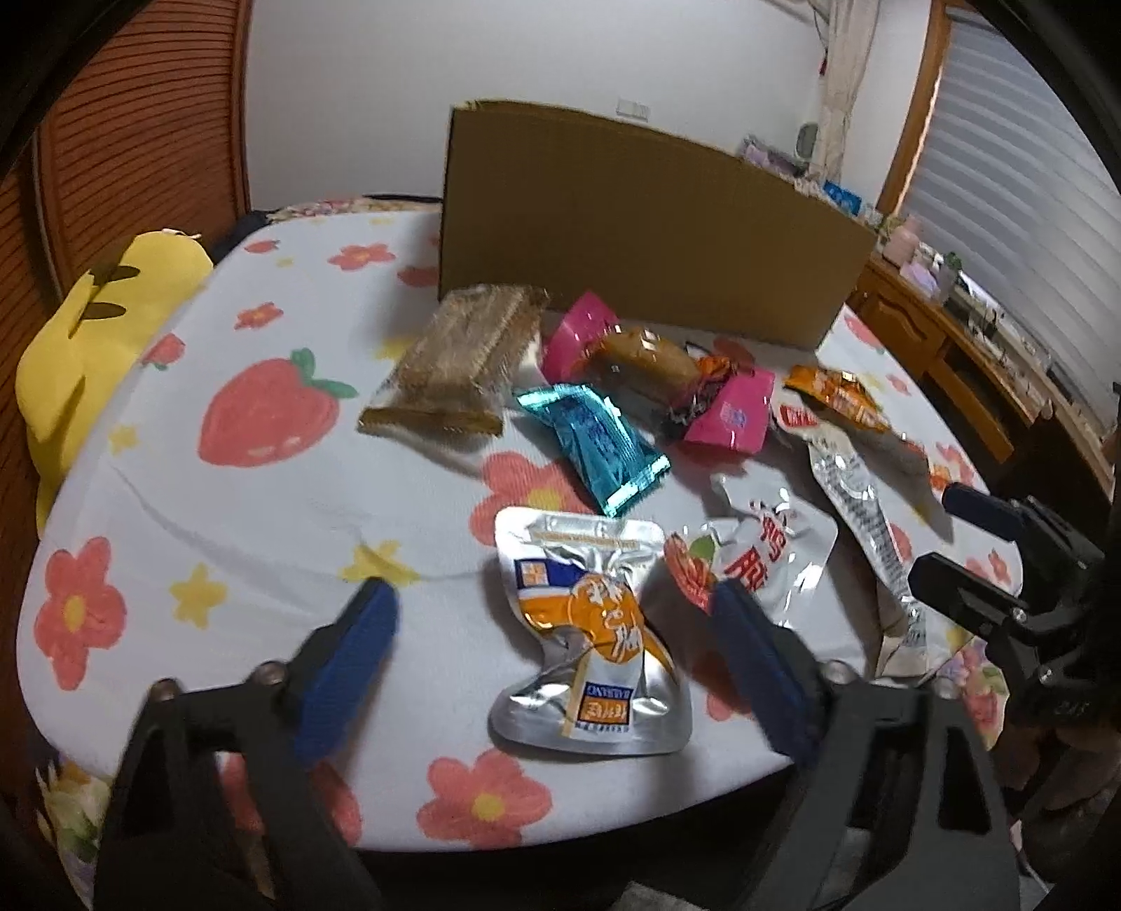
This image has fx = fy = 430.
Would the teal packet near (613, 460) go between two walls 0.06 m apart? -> yes
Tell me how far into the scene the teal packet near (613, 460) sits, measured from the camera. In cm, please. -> 17.0 cm
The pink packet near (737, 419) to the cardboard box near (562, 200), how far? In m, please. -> 0.146 m
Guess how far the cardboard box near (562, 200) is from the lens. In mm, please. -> 201 mm
